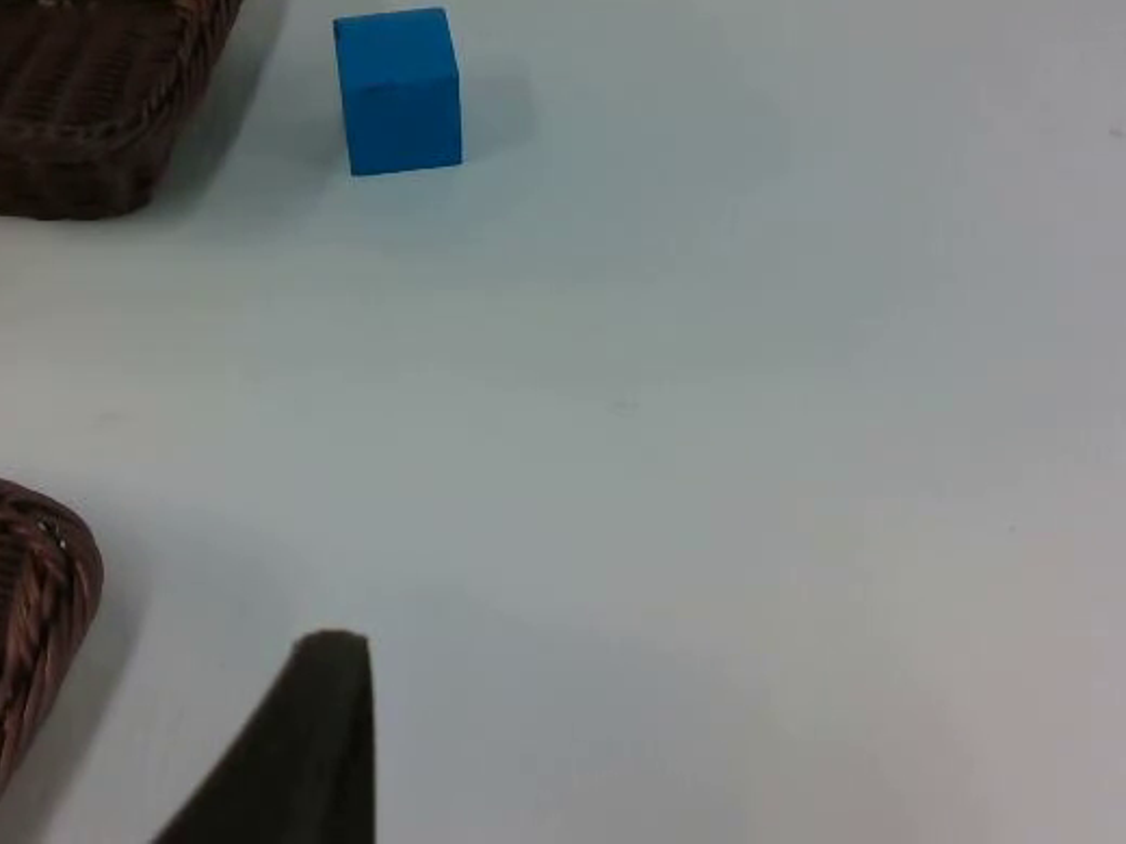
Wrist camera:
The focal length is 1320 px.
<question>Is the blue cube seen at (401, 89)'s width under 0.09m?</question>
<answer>yes</answer>
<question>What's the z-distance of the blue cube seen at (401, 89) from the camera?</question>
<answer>around 0.55m</answer>
